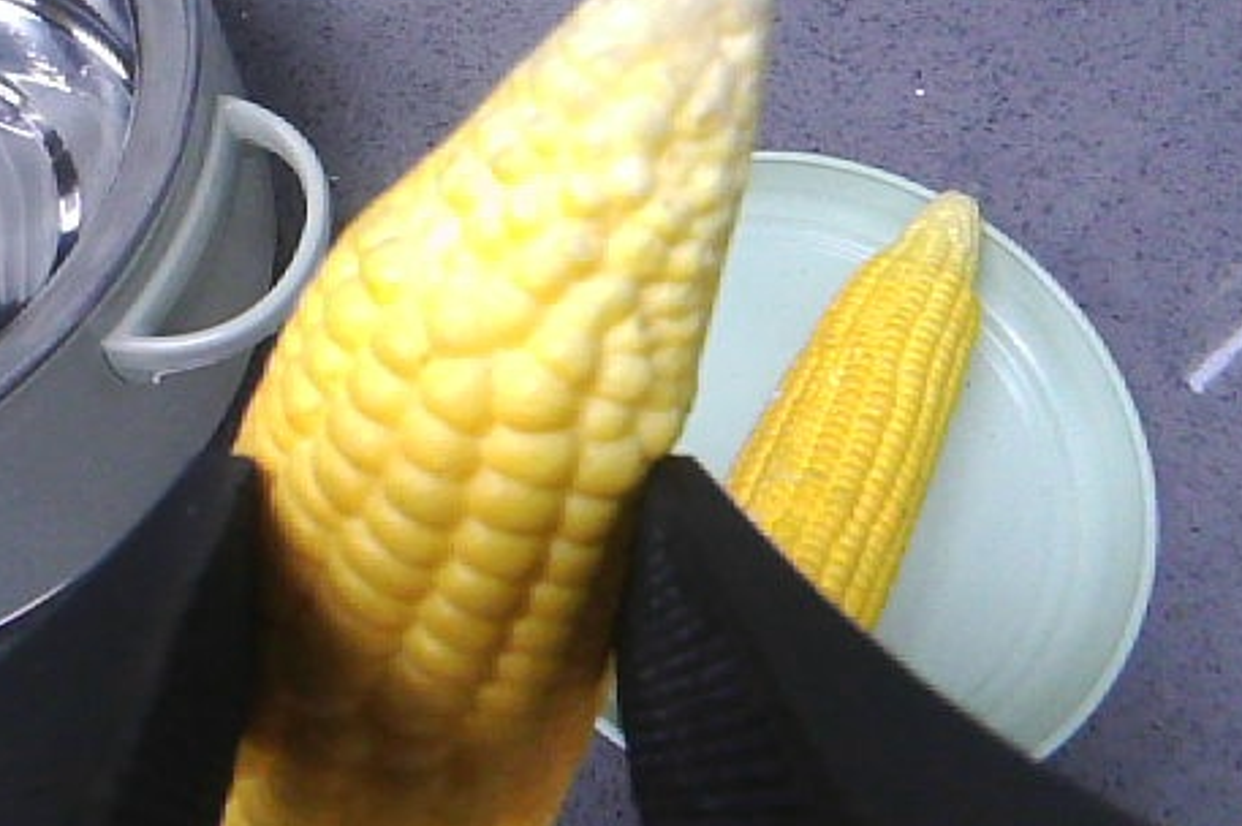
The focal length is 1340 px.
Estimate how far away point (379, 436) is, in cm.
10.4
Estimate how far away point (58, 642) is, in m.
0.08
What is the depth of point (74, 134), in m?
0.43
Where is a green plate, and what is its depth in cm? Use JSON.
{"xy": [1020, 599], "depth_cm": 37.3}
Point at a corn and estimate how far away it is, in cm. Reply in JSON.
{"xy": [476, 384], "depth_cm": 10.2}
